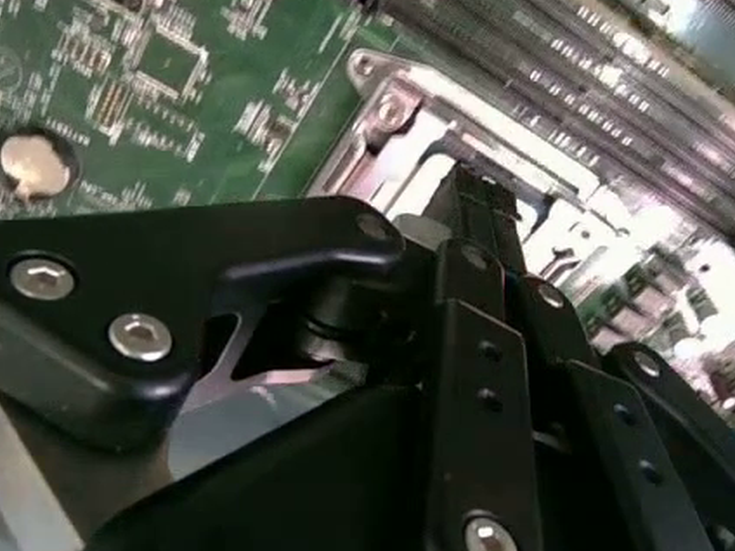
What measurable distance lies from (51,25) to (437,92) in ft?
0.348

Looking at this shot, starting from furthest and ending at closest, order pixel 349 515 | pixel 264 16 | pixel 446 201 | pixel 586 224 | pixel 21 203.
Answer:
1. pixel 21 203
2. pixel 586 224
3. pixel 264 16
4. pixel 446 201
5. pixel 349 515

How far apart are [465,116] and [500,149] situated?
14 millimetres

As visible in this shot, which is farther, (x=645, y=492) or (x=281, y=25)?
(x=281, y=25)

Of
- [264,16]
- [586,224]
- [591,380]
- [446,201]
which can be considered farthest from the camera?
[586,224]

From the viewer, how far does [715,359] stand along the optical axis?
0.773 feet

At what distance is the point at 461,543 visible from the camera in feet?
0.202

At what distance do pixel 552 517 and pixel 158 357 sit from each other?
0.047 meters

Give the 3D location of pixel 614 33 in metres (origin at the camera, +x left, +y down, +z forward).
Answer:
(-0.064, -0.063, 0.172)

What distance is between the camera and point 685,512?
7.7 cm

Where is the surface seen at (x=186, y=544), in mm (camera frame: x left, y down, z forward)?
(15, 23, 60)

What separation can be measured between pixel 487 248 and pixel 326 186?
0.275ft

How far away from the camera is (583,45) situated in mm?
175

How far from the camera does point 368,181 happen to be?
0.198 m

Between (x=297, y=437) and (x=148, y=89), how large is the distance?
0.493 ft

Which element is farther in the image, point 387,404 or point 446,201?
point 446,201

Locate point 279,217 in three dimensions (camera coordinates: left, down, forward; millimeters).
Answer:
(13, -9, 105)

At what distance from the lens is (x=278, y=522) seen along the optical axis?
0.214 ft

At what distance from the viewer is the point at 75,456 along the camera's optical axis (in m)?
0.072

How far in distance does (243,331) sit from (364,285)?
0.021 m

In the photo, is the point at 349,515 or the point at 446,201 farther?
the point at 446,201

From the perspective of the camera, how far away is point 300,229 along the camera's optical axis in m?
0.104

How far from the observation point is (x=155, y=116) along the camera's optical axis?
0.661 ft
